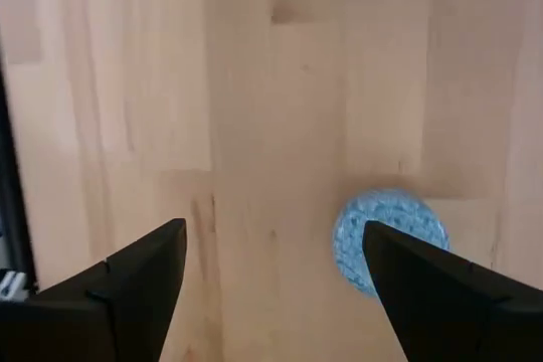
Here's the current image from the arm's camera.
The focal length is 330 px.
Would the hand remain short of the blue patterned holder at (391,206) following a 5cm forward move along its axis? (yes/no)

yes

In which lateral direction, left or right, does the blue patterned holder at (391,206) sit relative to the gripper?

For alignment with the blue patterned holder at (391,206), the direction of travel is right.

